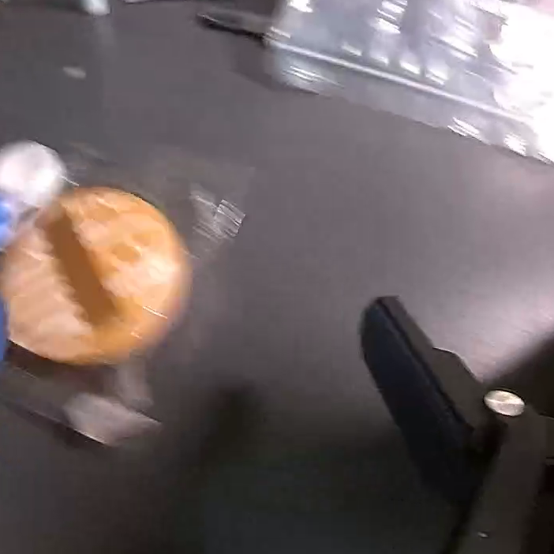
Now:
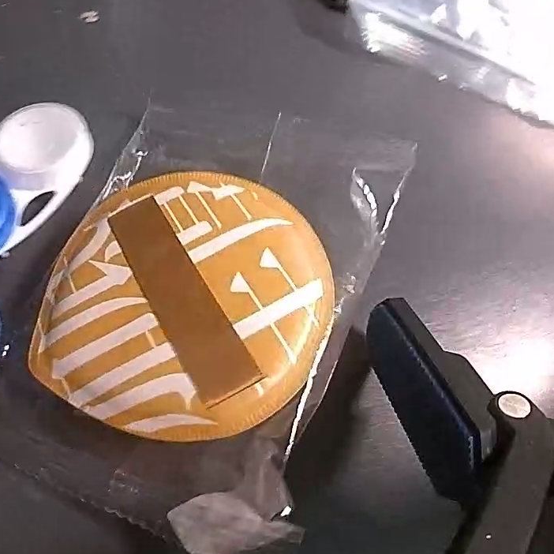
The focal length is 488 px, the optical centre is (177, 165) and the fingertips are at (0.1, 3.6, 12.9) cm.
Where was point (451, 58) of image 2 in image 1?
[369, 86]
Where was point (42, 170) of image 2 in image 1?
[24, 189]
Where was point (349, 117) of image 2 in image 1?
[271, 143]
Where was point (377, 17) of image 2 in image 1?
[295, 56]
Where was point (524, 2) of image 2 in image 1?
[441, 26]
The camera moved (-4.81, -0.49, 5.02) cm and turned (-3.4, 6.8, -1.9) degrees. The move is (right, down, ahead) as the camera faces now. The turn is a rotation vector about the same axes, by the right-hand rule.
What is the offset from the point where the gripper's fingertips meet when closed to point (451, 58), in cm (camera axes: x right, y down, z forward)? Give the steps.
In image 1: (369, 86)
Lens distortion: too large to triangulate
Depth ~ 17.9 cm
Right of the camera ~ 11.6 cm
Down from the camera ~ -4.5 cm
Offset = (right, down, depth) - fingertips = (11.6, -4.5, 17.9) - (0.1, 3.6, 12.9) = (11.5, -8.1, 5.0) cm
Between the fingers? no
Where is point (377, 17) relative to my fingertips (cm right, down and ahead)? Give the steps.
In image 1: (295, 56)
Lens distortion: too large to triangulate
Depth ~ 18.2 cm
Right of the camera ~ 8.2 cm
Down from the camera ~ -6.1 cm
Offset = (right, down, depth) - fingertips = (8.2, -6.1, 18.2) - (0.1, 3.6, 12.9) = (8.1, -9.7, 5.3) cm
Between the fingers? no
